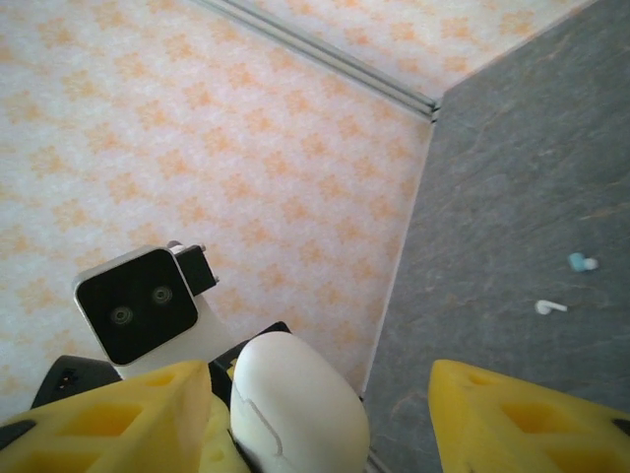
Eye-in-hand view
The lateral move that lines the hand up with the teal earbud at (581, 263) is 27.9 cm right.
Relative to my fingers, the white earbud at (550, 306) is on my right.
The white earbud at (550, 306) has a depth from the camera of 42.7 cm.
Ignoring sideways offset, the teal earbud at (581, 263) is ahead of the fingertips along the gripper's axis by 28.2 cm.
